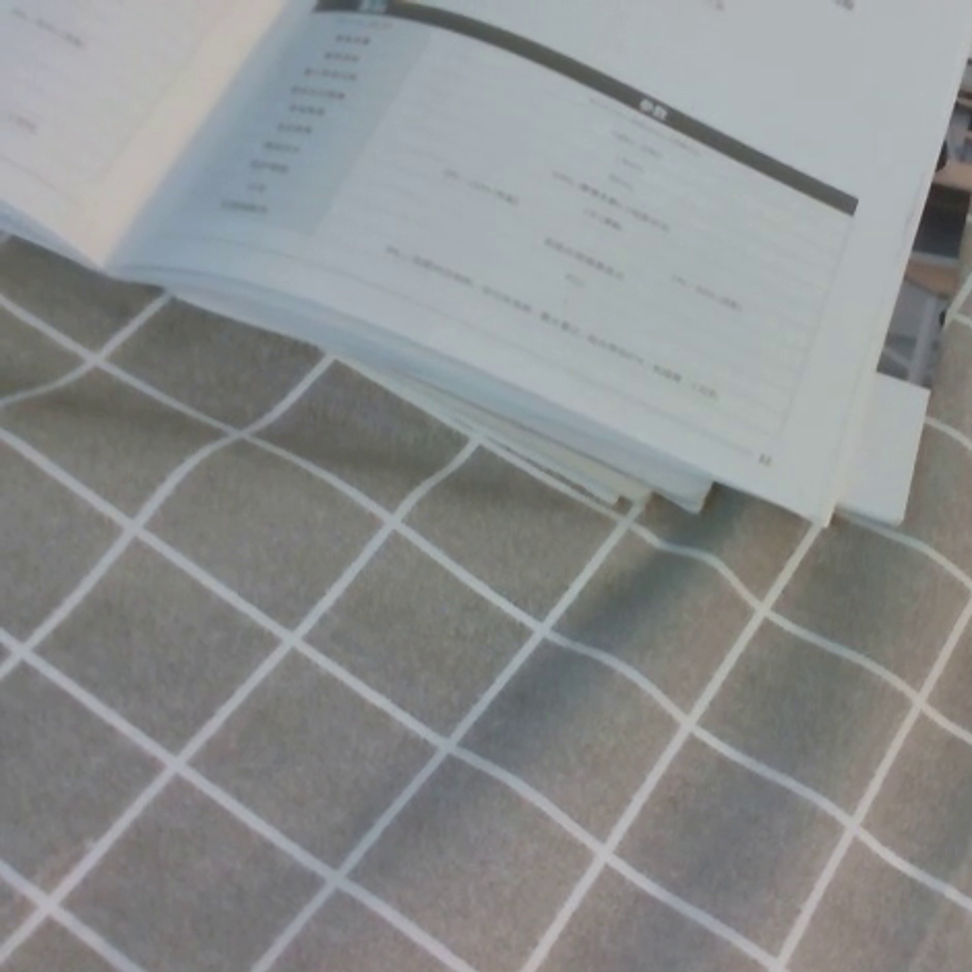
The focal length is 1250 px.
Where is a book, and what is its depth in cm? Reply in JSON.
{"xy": [609, 232], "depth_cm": 35.2}
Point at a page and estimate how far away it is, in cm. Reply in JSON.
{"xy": [108, 81], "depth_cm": 35.1}
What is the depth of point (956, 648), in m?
0.333
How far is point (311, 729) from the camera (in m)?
0.295
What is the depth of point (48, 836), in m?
0.277
